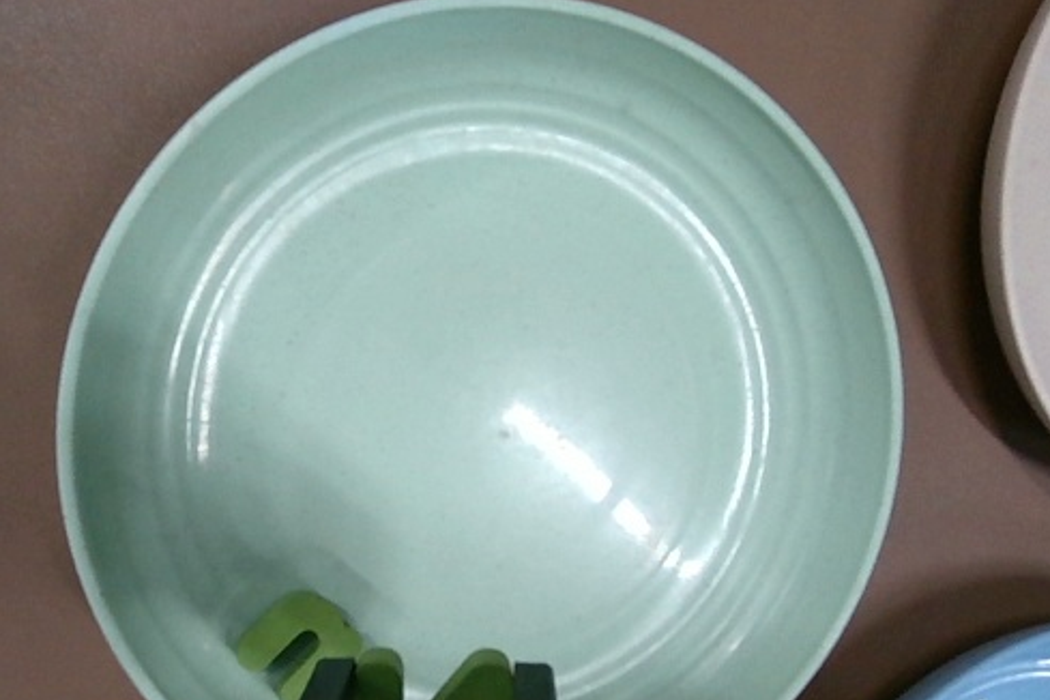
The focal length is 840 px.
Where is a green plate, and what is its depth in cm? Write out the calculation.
Position in the image: (482, 340)
Edge pixels: (72, 543), (883, 289)
Size in pixels = √((883 − 72)² + (543 − 289)²) = 850 px
True size ≈ 19.2 cm
Depth = focal length × true size / size in pixels = 840 × 19.2 / 850 = 19.0 cm
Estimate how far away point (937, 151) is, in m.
0.233
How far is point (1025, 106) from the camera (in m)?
0.215
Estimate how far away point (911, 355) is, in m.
0.240
